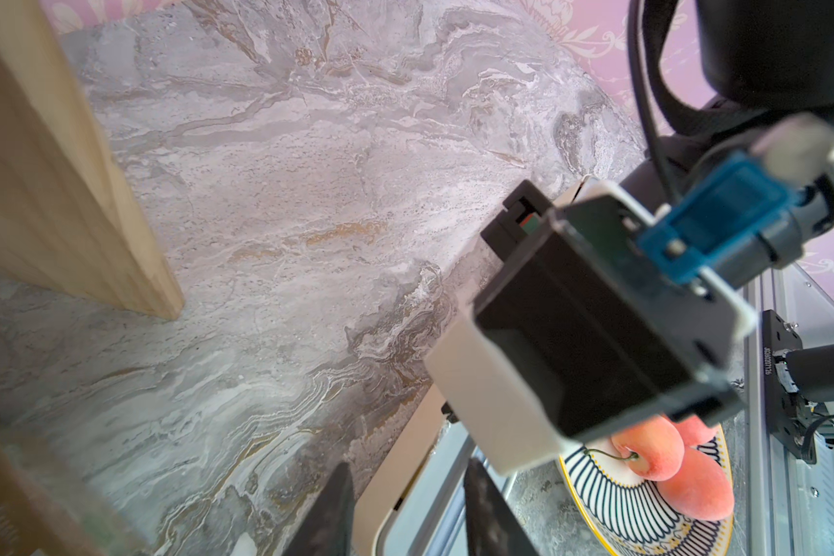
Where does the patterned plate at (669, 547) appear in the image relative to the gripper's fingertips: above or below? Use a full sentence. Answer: The patterned plate at (669, 547) appears below the gripper's fingertips in the image.
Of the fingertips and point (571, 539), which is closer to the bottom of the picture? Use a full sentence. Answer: Point (571, 539) is nearer the bottom of the picture than the fingertips.
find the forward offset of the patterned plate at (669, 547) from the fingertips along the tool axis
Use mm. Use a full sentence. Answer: The remaining forward travel before the fingers are even with the patterned plate at (669, 547) is 82 mm.
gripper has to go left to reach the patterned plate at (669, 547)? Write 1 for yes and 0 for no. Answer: 0
